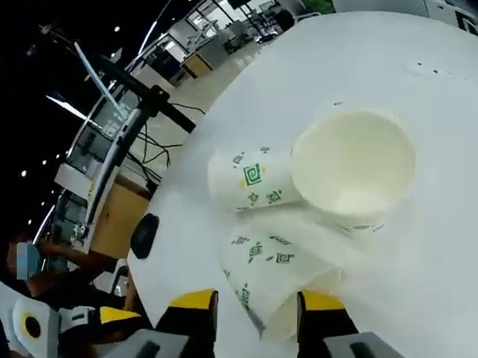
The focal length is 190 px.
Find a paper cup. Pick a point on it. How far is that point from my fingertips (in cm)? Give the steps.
Where the fingertips would meet: at (271, 278), depth: about 12.8 cm
Paper cup: at (251, 179), depth: about 16.3 cm
Ahead = object depth - fingertip depth = 16.3 - 12.8 = 3.5 cm
Right of the fingertips: about -1.5 cm
Down from the fingertips: about -7.6 cm
Straight-line distance = sqrt(ahead^2 + right^2 + down^2) = sqrt(3.5^2 + (-1.5)^2 + (-7.6)^2) = 8.5 cm
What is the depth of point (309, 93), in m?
0.258
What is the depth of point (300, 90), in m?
0.276
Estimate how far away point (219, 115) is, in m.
0.399
